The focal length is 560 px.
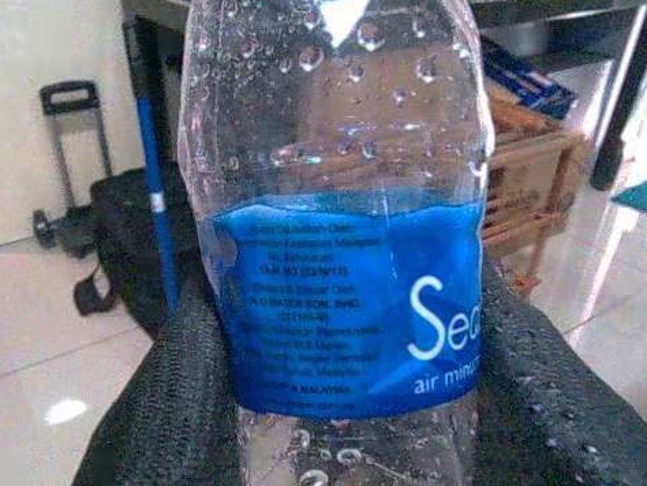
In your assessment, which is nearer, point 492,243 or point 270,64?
point 270,64

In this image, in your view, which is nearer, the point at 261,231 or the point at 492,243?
the point at 261,231

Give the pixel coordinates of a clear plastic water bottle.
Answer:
[337, 236]

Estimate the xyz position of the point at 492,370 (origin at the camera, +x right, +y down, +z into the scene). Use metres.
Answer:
(0.022, 0.017, 0.073)

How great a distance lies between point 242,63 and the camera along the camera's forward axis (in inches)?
2.93

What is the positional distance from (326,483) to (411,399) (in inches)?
0.75

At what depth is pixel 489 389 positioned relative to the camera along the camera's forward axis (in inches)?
2.88

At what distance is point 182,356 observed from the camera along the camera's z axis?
2.76 inches

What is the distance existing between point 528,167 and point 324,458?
117.7cm

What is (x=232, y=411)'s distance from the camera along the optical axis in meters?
0.076

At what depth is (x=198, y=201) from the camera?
7.8 cm

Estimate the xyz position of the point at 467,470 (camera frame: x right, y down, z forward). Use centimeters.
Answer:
(1.9, 3.1, 7.6)

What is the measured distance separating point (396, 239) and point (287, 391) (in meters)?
0.024

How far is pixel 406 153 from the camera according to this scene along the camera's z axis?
70mm

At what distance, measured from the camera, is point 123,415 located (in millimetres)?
63

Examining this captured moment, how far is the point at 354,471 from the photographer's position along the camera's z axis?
0.076 m
